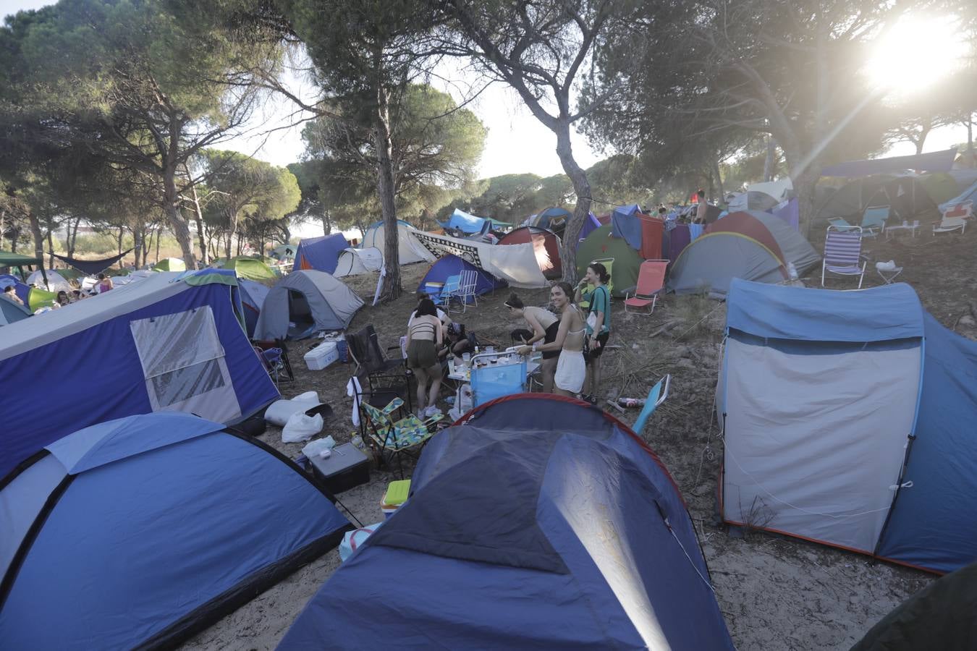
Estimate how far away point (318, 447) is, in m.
4.67
